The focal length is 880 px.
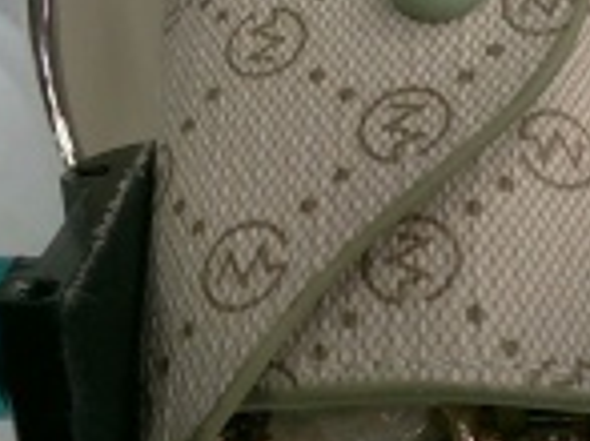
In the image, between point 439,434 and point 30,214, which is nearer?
point 439,434

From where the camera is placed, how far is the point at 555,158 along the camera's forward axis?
0.291 feet

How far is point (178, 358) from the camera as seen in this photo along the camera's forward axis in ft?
0.29

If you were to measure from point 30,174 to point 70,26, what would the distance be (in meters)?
0.09

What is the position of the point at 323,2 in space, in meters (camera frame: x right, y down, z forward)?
(0.003, -0.024, 0.097)

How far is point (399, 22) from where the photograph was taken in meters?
0.09

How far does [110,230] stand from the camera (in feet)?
0.28

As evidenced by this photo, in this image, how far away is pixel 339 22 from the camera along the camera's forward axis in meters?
0.10

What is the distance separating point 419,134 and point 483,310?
0.02m

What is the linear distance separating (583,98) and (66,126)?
2.31 inches

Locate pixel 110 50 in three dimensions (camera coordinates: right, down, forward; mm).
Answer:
(-24, -22, 115)

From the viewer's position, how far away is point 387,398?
0.08 metres

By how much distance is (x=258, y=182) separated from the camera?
92 millimetres

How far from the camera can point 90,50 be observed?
0.360ft

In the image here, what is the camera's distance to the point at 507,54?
9.1 centimetres

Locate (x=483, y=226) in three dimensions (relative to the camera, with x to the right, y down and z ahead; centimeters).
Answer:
(1.9, 0.1, 8.6)

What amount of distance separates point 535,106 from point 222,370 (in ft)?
0.14

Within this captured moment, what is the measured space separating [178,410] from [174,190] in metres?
0.02

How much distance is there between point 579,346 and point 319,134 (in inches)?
1.33
